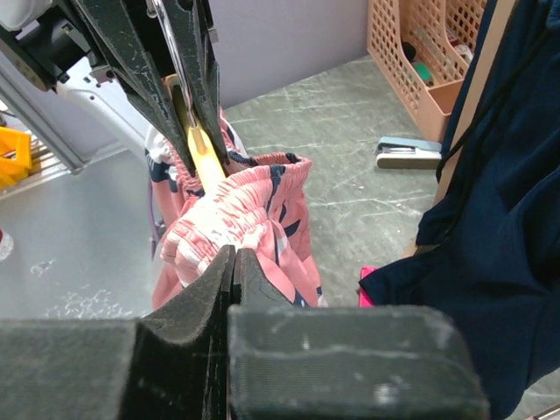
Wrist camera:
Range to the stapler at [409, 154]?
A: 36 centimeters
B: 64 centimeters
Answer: B
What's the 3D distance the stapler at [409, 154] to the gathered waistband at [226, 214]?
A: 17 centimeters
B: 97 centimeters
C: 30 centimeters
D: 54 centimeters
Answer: D
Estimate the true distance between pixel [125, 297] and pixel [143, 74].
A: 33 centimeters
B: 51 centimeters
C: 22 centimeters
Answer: B
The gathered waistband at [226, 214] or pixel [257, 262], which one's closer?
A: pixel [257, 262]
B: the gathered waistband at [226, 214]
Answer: A
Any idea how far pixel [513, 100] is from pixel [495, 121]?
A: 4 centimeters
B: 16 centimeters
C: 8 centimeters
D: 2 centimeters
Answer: A
